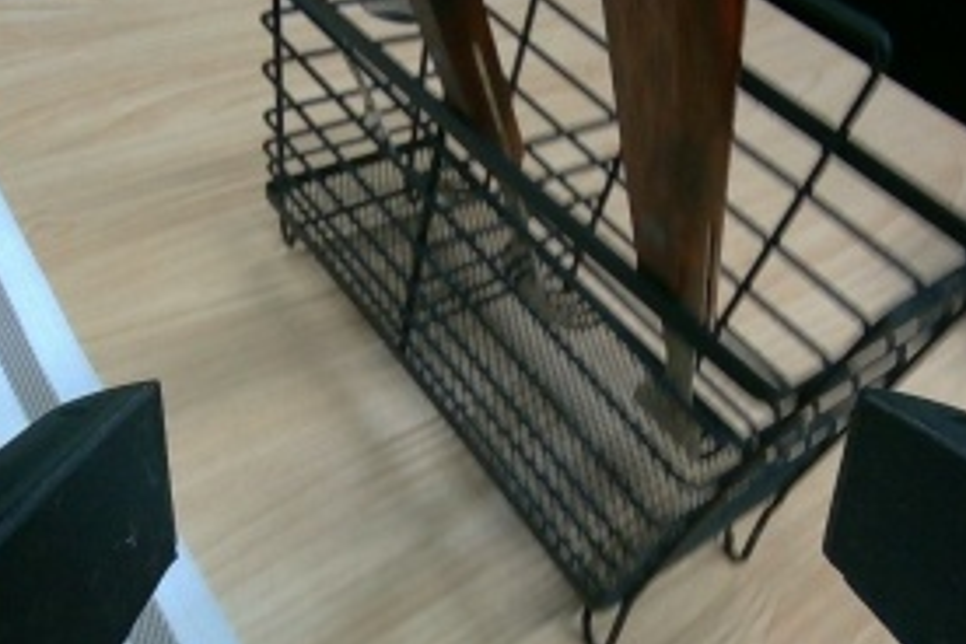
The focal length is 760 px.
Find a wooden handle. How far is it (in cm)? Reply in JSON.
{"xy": [453, 19], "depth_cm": 14.4}
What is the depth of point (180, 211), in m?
0.320
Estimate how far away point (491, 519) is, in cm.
25.1
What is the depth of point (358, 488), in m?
0.252
